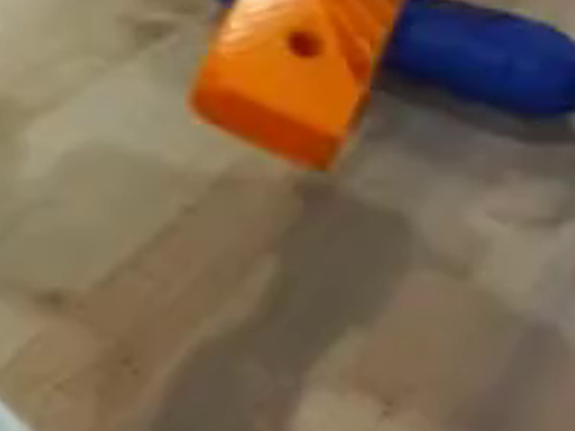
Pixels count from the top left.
How far is the spot at pixel column 88, row 284 from where the picture was taken?
(A) 41.3 cm
(B) 189.7 cm
(C) 19.2 cm
(D) 88.5 cm
(A) 41.3 cm
Say the depth of the spot at pixel column 501, row 336.
(A) 11.4 cm
(B) 83.4 cm
(C) 22.1 cm
(D) 43.0 cm
(D) 43.0 cm
What depth would a depth sensor at the camera report for the spot at pixel column 475, row 255?
(A) 46.8 cm
(B) 27.6 cm
(A) 46.8 cm
Say the depth of the spot at pixel column 275, row 183.
(A) 32.0 cm
(B) 48.5 cm
(C) 73.5 cm
(D) 111.4 cm
(B) 48.5 cm
So is the spot at pixel column 457, row 244 further from the camera than 20 cm, would you say?
(A) No
(B) Yes
(B) Yes
Let me know the depth of the spot at pixel column 319, row 224.
(A) 89.8 cm
(B) 46.7 cm
(B) 46.7 cm
Check whether the distance from the camera to the spot at pixel column 180, row 146 is below 30 cm.
(A) Yes
(B) No
(B) No
